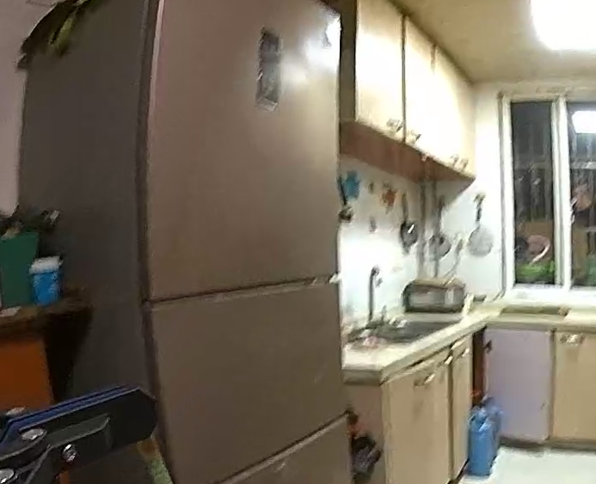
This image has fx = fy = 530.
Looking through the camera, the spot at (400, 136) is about 2.28 metres away.
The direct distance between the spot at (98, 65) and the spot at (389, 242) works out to 2.34 metres.
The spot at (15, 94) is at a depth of 1.26 metres.
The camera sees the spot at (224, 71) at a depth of 1.01 metres.
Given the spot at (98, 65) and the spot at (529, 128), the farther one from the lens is the spot at (529, 128).
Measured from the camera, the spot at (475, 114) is 3.38 metres away.
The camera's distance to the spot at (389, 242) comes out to 3.12 metres.
